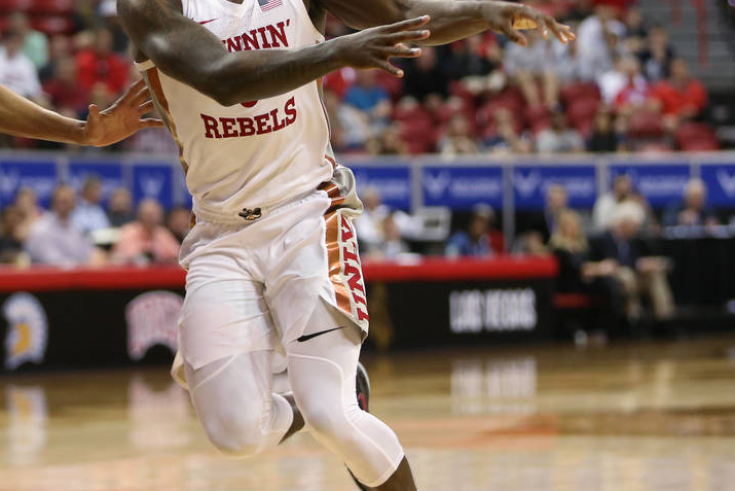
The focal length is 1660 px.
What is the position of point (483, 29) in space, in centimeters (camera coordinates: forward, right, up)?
(492, 34, 64)

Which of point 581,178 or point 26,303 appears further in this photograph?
point 581,178

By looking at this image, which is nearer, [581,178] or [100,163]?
[100,163]

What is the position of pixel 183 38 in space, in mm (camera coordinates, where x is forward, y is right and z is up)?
(4853, -540, 607)

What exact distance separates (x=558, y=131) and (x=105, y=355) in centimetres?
664

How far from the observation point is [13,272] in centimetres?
1379

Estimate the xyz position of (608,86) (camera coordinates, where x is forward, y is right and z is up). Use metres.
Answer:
(20.11, 2.89, 1.90)

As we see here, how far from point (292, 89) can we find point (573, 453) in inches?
178

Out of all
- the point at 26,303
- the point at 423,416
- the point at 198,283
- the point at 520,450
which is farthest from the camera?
the point at 26,303

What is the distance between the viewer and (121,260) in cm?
1490

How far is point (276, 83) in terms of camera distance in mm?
4612

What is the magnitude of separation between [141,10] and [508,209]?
528 inches

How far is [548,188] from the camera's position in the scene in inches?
718

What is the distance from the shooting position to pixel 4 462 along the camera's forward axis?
876 centimetres

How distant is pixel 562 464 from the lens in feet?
27.1

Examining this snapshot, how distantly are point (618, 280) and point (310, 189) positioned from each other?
43.0 ft

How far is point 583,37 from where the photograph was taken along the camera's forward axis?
2045cm

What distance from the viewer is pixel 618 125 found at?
19.2m

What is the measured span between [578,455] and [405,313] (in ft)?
26.3

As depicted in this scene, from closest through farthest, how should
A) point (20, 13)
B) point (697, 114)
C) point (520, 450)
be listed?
point (520, 450), point (20, 13), point (697, 114)

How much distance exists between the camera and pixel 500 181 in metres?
18.0

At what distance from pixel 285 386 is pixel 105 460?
12.0ft

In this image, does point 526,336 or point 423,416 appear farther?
point 526,336
